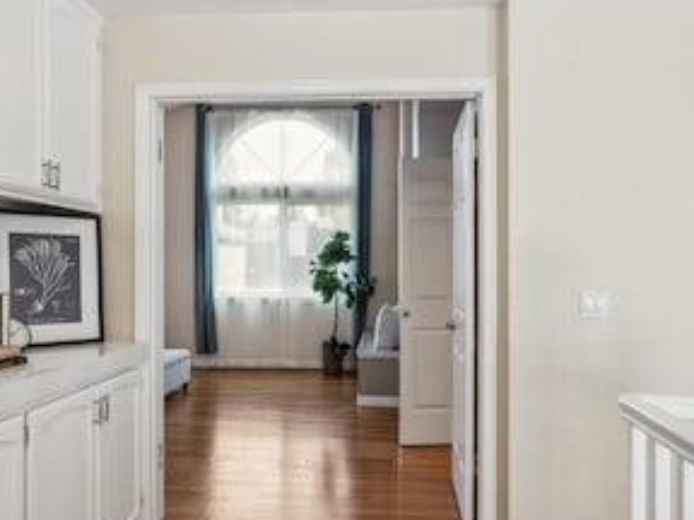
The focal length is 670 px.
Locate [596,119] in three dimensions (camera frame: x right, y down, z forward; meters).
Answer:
(1.04, -0.59, 2.79)

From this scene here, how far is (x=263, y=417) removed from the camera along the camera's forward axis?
16.9 ft

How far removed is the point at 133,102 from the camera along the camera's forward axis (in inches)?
120

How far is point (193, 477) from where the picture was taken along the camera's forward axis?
12.3 ft

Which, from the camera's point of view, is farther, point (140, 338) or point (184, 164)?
point (184, 164)

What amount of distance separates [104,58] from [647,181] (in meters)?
2.44

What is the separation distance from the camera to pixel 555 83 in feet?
9.18

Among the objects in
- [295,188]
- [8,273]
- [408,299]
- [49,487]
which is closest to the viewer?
[49,487]

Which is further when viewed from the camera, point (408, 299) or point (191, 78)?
point (408, 299)

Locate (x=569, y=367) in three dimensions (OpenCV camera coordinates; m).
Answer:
(0.93, 0.45, 2.79)

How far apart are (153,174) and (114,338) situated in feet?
2.52

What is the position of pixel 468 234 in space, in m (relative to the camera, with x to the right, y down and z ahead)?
(0.55, -0.12, 3.05)

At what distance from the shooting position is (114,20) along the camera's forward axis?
3.06 m

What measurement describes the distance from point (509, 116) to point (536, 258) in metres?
0.61

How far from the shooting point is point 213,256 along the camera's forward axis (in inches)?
289

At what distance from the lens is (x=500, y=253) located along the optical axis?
2.93m

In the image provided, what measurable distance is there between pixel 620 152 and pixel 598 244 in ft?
1.28

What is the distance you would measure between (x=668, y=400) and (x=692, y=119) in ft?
4.92

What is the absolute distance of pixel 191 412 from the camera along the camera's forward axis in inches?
208

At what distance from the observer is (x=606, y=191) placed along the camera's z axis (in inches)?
109

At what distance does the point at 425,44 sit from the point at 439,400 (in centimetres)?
243

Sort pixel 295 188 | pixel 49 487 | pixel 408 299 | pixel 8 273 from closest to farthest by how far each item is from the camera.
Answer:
pixel 49 487
pixel 8 273
pixel 408 299
pixel 295 188
